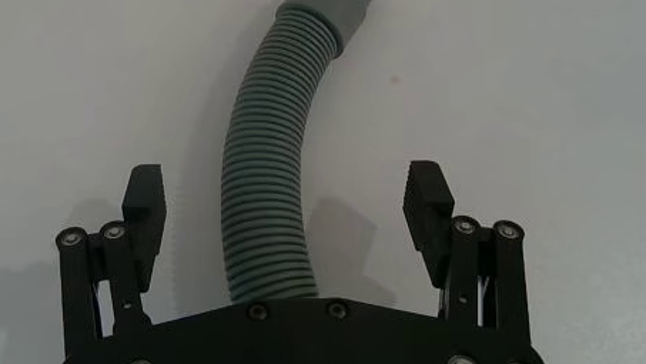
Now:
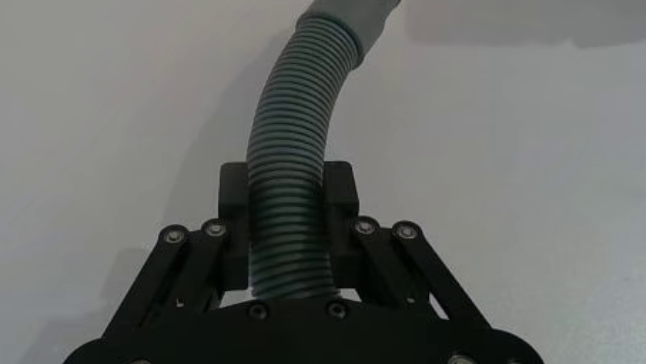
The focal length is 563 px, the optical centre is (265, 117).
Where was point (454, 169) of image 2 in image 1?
[609, 179]
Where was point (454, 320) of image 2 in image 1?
on the gripper
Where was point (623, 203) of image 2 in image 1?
out of view
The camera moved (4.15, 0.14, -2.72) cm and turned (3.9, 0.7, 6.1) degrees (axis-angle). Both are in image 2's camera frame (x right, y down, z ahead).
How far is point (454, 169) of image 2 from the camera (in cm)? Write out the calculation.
Match in image 1: (609, 179)
Lens distortion: small
With the camera's turn undone = (609, 179) rotated by (-3.9, -0.7, -6.1) degrees = (609, 181)
Parallax in x = 609 - 454 = 155 px
Pixels from centre = 609 - 265 = 344 px
Depth = (focal length × move right - pixels from centre × move ahead) / parallax = (563 × 4.15 - 344 × (-2.72)) / 155 = (2336.45 - (-935.68)) / 155 = 3272.13 / 155 = 21.1 cm
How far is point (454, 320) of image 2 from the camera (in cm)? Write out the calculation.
Match in image 1: it moves with the camera, so can't triangulate
Depth by eye ≈ 11.1 cm
